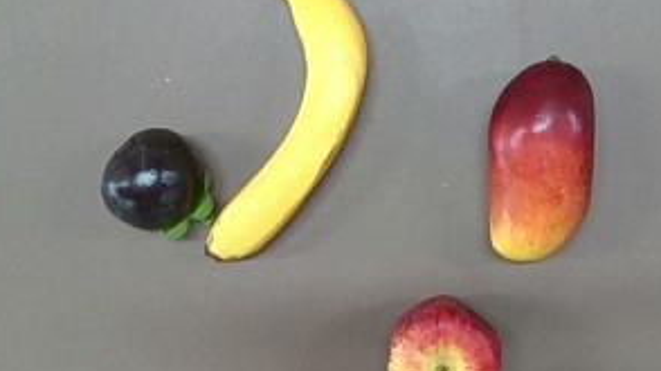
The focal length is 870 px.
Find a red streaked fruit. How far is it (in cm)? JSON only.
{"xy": [545, 122], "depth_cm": 49.7}
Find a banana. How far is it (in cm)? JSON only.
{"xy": [329, 32], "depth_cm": 52.6}
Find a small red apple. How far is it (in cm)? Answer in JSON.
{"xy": [444, 360], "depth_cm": 51.1}
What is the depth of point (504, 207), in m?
0.515
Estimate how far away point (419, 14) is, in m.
0.551
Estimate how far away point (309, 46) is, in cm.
52.8
